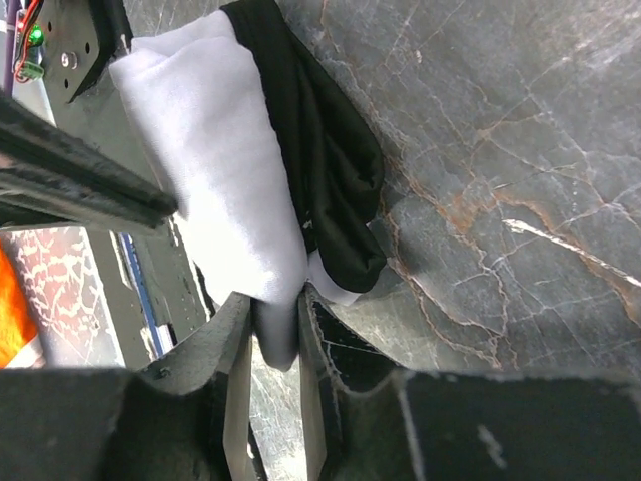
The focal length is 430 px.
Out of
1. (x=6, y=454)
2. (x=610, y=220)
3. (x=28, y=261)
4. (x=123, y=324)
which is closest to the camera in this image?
(x=6, y=454)

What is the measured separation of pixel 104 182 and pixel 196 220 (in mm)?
28

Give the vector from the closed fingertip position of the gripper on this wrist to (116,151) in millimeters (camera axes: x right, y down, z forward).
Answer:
(-107, -70, 100)

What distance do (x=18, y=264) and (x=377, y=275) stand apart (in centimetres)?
43.5

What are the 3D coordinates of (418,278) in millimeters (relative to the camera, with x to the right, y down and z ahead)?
(31, 12, 143)

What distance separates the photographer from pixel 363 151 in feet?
0.462

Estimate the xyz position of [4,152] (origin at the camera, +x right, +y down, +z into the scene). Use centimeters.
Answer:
(-6.8, -1.9, 8.7)

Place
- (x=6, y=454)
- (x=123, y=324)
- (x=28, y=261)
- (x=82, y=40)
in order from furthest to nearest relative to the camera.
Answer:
(x=28, y=261) > (x=123, y=324) > (x=82, y=40) > (x=6, y=454)

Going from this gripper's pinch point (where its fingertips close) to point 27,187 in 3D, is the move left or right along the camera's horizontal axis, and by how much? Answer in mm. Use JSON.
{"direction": "left", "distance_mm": 51}

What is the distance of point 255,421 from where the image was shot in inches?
8.36

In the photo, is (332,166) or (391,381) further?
(332,166)

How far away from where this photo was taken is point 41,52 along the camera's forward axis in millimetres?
286

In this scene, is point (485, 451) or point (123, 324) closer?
point (485, 451)

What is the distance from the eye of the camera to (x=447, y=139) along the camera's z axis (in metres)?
0.129

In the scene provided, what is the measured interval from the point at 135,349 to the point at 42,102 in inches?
7.87

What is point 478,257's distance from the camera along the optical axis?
13.0 centimetres

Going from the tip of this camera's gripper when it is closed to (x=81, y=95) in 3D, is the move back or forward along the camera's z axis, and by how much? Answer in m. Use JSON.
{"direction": "forward", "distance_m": 0.121}

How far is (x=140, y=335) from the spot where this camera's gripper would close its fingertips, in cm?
15.9

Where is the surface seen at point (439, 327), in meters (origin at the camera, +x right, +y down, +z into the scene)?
(0.037, 0.028, 0.141)

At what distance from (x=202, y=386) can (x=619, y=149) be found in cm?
10.5

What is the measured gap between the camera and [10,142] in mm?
89

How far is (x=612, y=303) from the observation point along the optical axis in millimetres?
111

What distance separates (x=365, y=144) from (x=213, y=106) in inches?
1.95

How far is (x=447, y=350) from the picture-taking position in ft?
0.462

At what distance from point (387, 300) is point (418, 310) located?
12 millimetres

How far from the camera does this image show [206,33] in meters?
0.129
